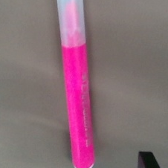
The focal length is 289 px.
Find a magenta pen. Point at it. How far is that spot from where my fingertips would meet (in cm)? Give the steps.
Where the fingertips would meet: at (64, 160), depth ≈ 16.4 cm
Magenta pen: at (77, 93), depth ≈ 18.6 cm
Ahead = object depth - fingertip depth = 18.6 - 16.4 = 2.2 cm
Right of the fingertips ≈ 0.7 cm
Down from the fingertips ≈ -3.6 cm
Distance = √(ahead² + right² + down²) = √(2.2² + 0.7² + (-3.6)²) = 4.3 cm
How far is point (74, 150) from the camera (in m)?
0.202
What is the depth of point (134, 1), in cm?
17.0
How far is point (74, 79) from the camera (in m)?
0.183
